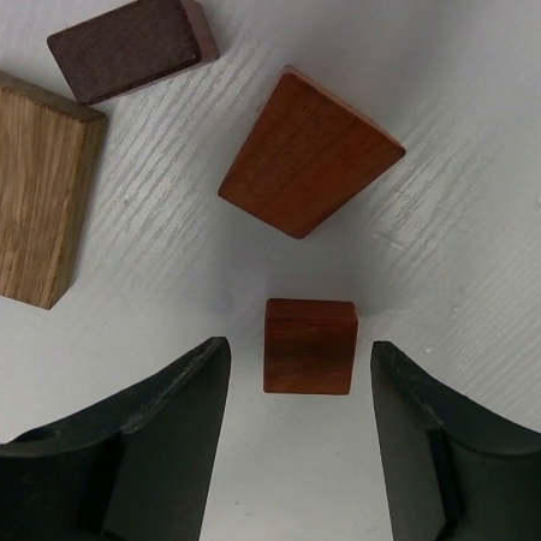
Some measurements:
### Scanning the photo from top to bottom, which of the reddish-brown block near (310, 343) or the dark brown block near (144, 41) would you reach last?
the reddish-brown block

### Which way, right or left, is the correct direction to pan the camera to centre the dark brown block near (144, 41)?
left

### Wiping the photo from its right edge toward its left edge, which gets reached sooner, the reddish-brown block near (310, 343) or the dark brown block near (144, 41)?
the reddish-brown block

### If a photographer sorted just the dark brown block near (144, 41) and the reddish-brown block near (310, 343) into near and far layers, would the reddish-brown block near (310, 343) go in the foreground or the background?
the background

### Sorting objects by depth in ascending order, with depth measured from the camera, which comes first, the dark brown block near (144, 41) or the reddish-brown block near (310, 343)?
the dark brown block

